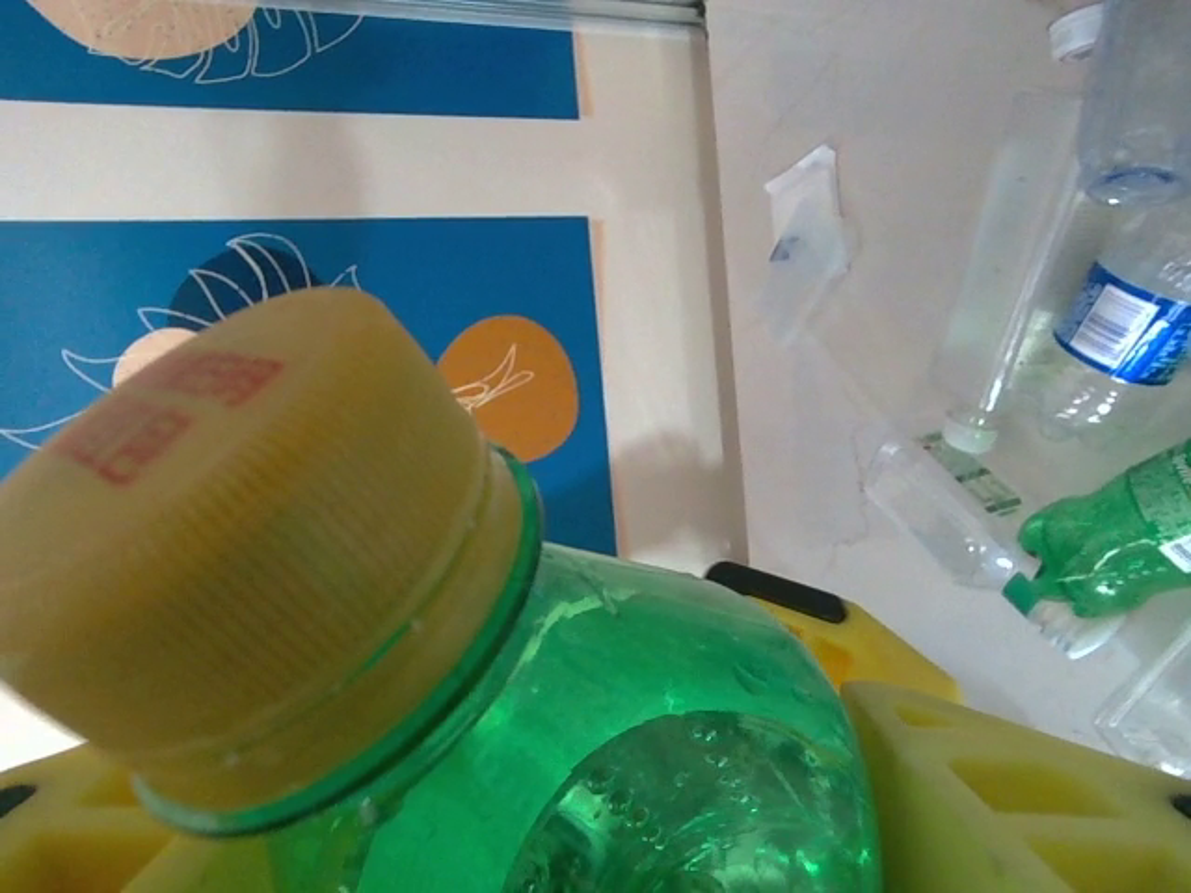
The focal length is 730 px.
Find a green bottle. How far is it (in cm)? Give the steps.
Position in the image: (1110, 547)
Endpoints: (1089, 496), (1136, 608)
Size in the image = sqrt((1136 - 1089)**2 + (608 - 496)**2) = 121 px
Physical size ~ 5.8 cm
Distance from the camera = focal length * physical size / size in the image = 730 * 5.8 / 121 = 35.0 cm
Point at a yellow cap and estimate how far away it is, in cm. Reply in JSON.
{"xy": [257, 549], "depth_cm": 5.1}
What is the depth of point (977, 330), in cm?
42.1
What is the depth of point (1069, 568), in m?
0.37
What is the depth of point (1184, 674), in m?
0.33
